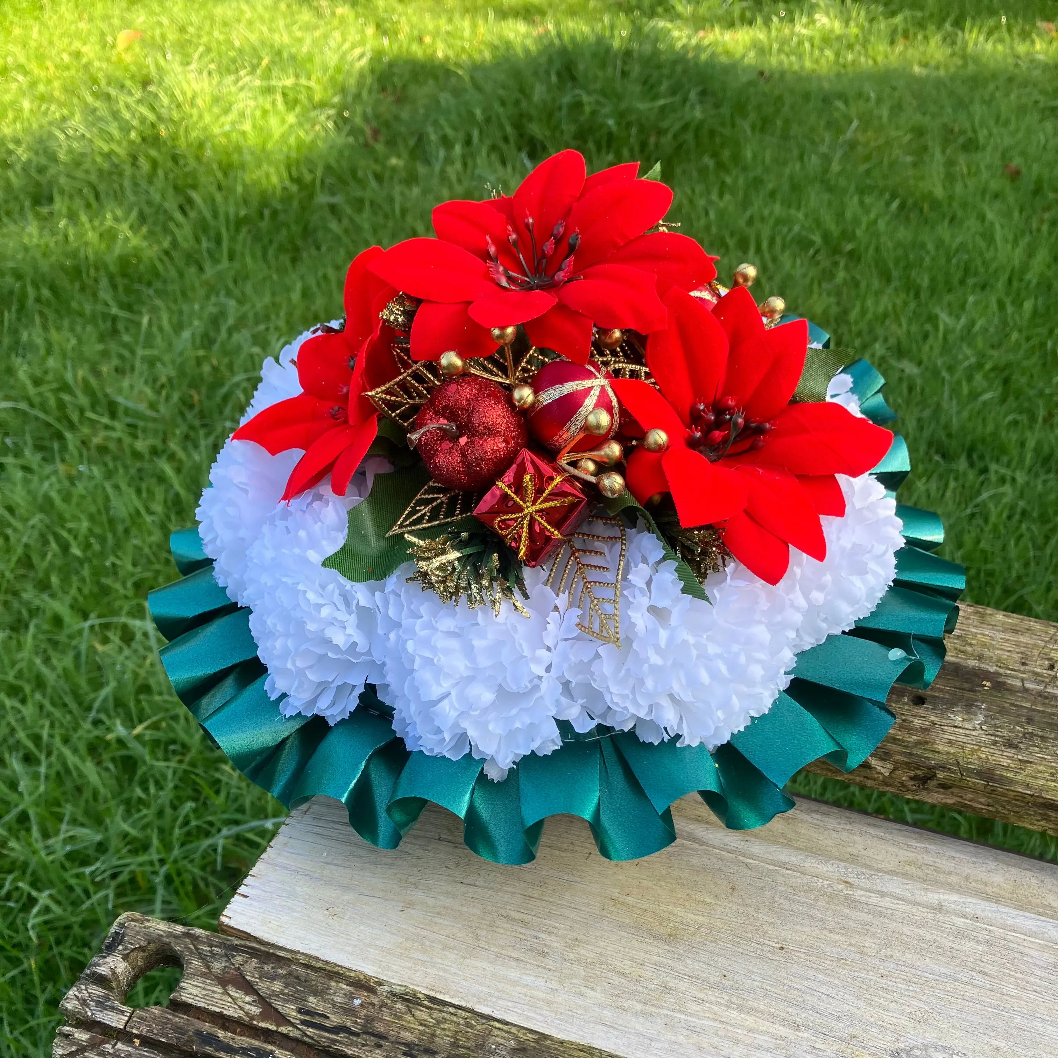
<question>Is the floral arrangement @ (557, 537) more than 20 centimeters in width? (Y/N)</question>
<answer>Y</answer>
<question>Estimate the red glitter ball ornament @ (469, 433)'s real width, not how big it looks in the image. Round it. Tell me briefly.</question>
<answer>Roughly 4 centimeters.</answer>
